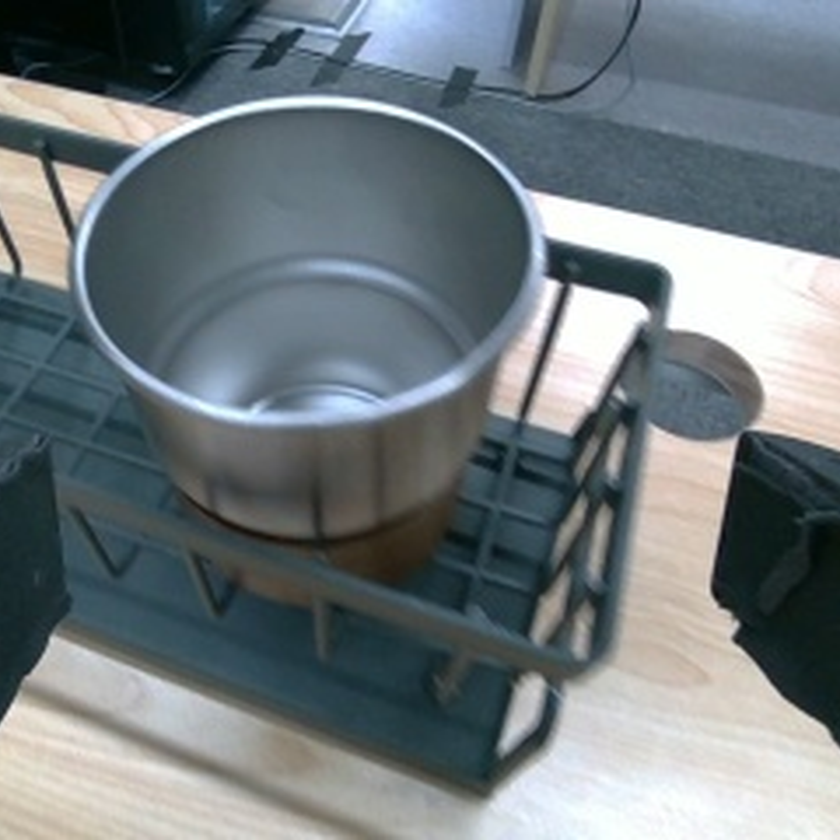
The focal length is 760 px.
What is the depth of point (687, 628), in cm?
22.1
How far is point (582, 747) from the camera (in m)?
0.203
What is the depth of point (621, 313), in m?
0.290
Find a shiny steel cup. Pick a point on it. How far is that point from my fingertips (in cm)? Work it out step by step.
Where the fingertips would meet: pixel (384, 463), depth ≈ 11.2 cm
Shiny steel cup: pixel (306, 243), depth ≈ 17.0 cm
Ahead = object depth - fingertip depth = 17.0 - 11.2 = 5.8 cm
Right of the fingertips ≈ -1.3 cm
Down from the fingertips ≈ -4.6 cm
Straight-line distance = √(ahead² + right² + down²) = √(5.8² + (-1.3)² + (-4.6)²) = 7.5 cm
